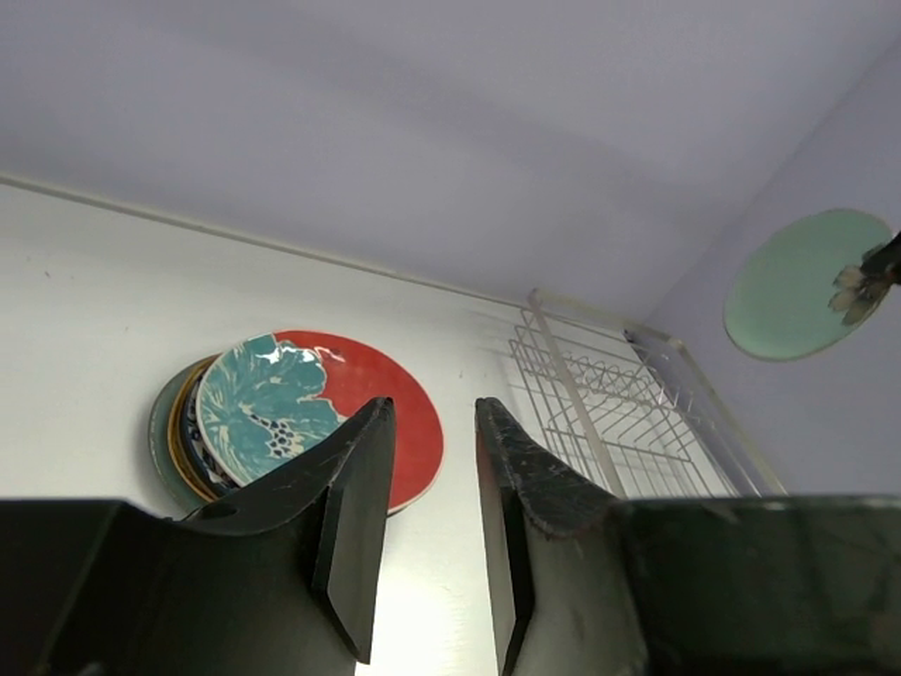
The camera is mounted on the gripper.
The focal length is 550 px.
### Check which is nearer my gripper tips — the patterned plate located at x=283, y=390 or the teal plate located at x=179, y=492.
The teal plate

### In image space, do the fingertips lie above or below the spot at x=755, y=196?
Below

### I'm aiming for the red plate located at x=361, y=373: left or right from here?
Left

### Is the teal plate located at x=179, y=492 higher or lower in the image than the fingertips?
Lower

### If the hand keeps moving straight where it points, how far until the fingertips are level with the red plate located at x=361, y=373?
Roughly 23.8cm

